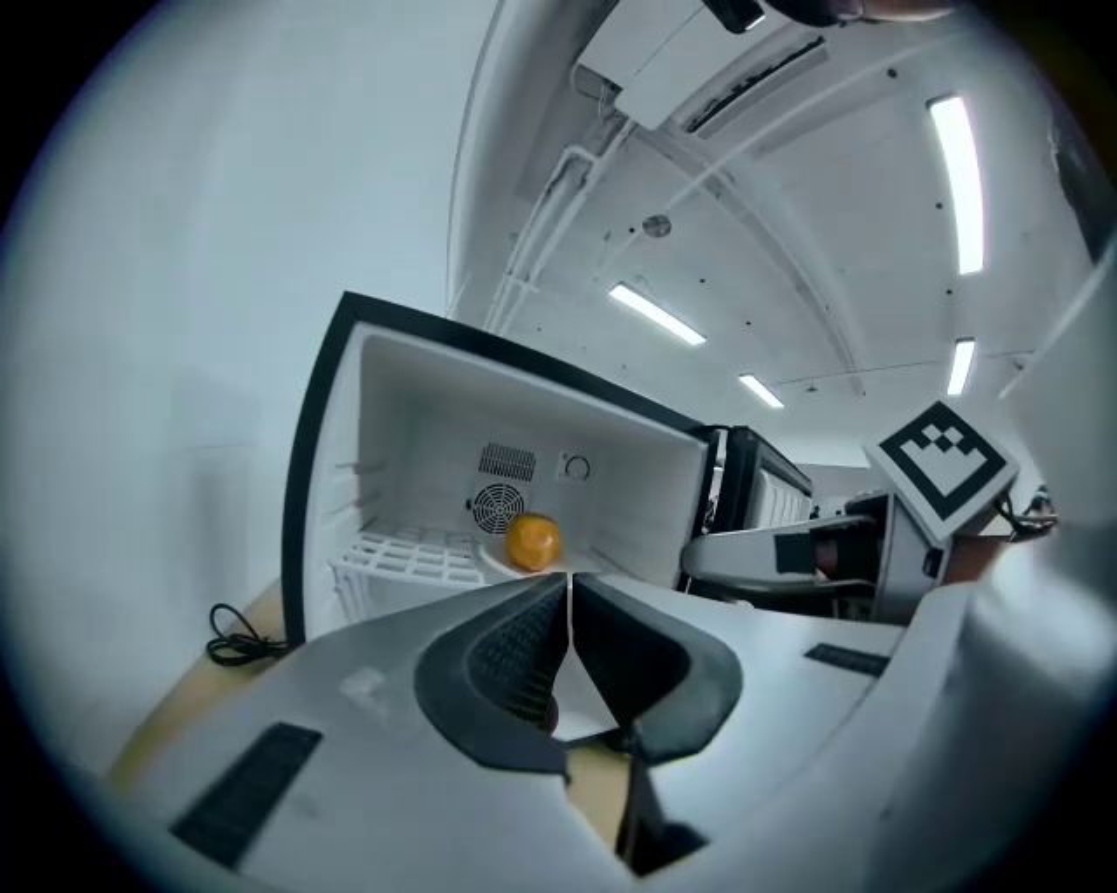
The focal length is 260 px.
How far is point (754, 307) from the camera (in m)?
2.404
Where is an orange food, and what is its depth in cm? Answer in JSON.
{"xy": [534, 541], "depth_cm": 26.8}
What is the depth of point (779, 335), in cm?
264.6
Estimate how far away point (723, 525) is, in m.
0.253
